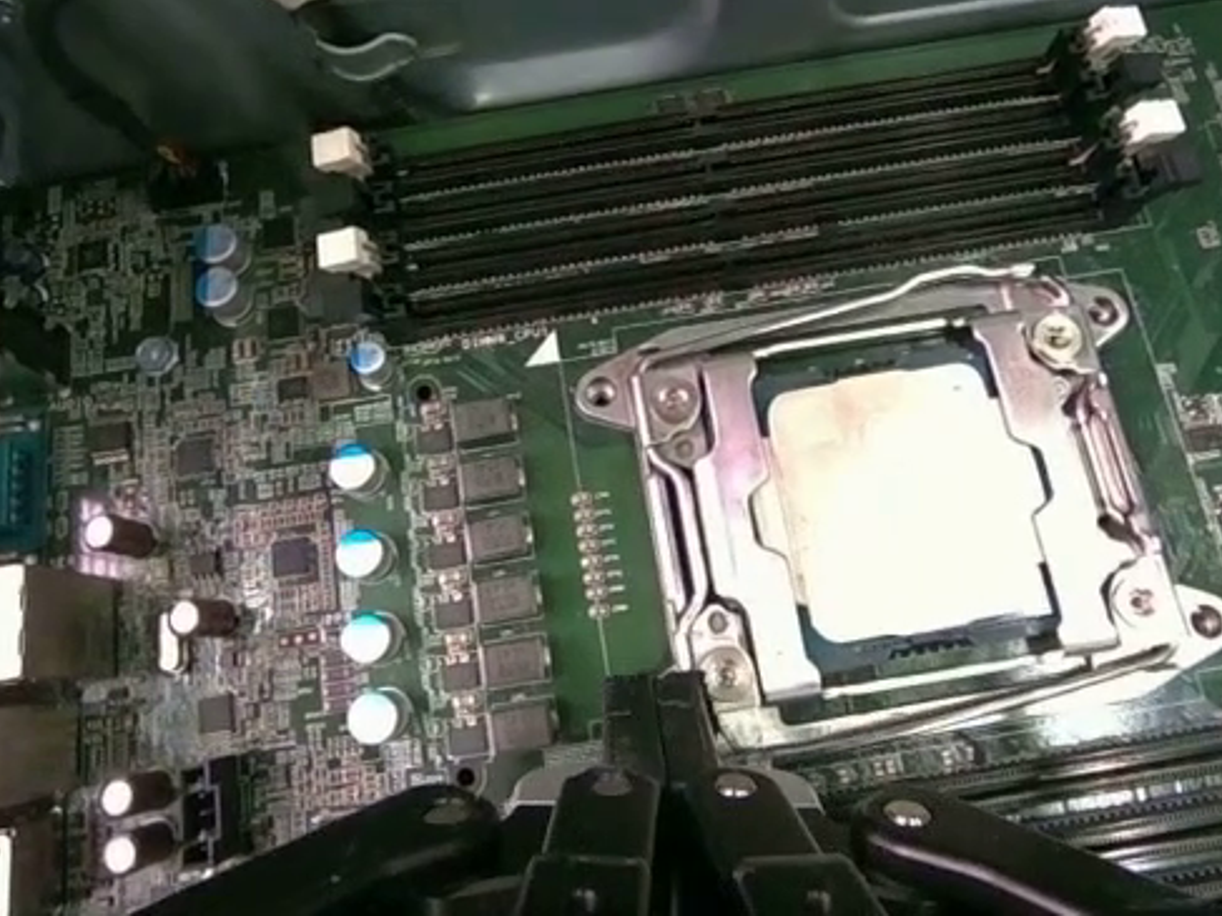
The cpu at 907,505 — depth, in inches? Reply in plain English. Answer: From the viewpoint of this photo, the cpu at 907,505 is 7in away.
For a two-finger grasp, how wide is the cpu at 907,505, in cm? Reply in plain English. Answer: To fit around the cpu at 907,505, the fingers should spread 5cm.
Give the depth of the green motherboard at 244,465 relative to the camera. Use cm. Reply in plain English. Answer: The green motherboard at 244,465 lies at roughly 18cm from the camera.
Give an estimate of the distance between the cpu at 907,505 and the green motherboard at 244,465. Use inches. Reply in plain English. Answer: The distance of the cpu at 907,505 from the green motherboard at 244,465 is about 5in.
